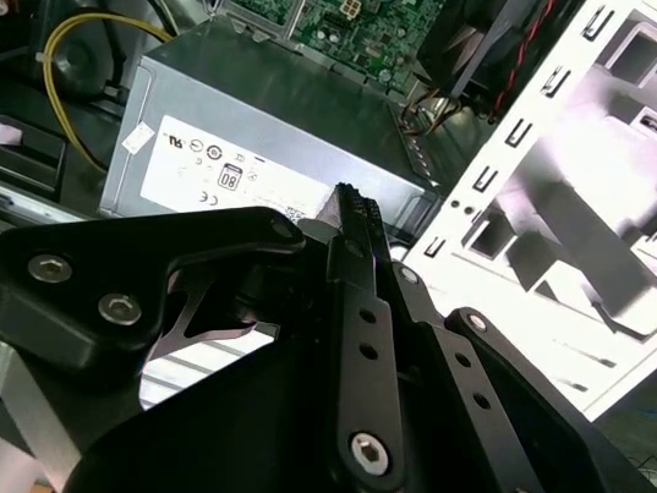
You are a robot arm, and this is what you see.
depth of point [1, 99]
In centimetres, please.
29.7 centimetres or so.
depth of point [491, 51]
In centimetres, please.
18.9 centimetres or so.
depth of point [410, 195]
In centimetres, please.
22.1 centimetres or so.
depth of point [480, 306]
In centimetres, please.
45.6 centimetres or so.
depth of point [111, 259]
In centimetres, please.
8.1 centimetres or so.
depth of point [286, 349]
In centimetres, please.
8.9 centimetres or so.
